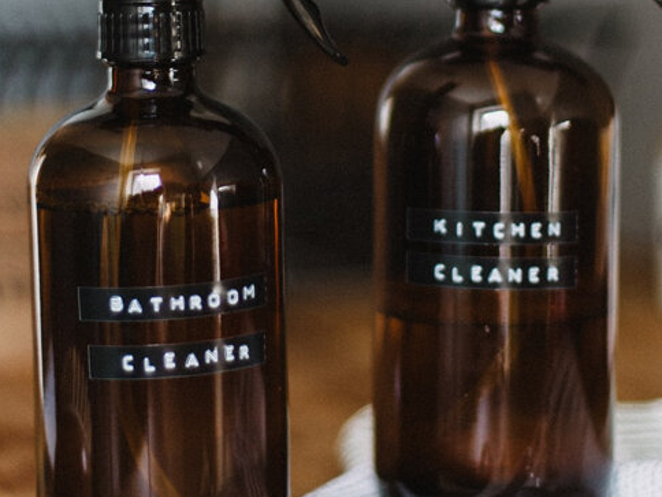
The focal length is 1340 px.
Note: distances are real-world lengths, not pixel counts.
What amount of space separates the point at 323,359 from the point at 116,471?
35 cm

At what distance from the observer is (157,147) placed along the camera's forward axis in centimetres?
39

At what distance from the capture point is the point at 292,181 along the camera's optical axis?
0.85m

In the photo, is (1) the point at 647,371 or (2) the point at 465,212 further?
(1) the point at 647,371

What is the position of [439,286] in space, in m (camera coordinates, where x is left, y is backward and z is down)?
(-0.04, -0.45, 0.01)

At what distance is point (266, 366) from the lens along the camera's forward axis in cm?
42

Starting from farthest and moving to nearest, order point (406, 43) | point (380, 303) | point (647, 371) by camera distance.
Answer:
point (406, 43), point (647, 371), point (380, 303)

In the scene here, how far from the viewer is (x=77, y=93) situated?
0.94 m

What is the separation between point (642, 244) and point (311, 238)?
274 millimetres

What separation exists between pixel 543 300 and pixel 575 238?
0.02 m

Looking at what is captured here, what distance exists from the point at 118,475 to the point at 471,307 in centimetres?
13

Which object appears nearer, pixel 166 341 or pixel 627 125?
pixel 166 341

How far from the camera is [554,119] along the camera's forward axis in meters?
0.43

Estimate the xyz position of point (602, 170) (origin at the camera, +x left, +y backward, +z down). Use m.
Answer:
(-0.09, -0.45, -0.03)

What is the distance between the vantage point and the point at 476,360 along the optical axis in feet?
1.46

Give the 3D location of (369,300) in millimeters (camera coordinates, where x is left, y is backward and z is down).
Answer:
(-26, -886, 34)

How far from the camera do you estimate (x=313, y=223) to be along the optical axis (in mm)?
869

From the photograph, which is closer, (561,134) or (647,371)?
(561,134)

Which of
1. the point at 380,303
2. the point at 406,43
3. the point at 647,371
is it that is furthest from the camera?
the point at 406,43

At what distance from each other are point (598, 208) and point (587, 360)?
51 millimetres

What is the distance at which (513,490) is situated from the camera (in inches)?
17.7

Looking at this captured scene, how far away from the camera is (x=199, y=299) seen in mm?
393

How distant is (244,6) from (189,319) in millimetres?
609
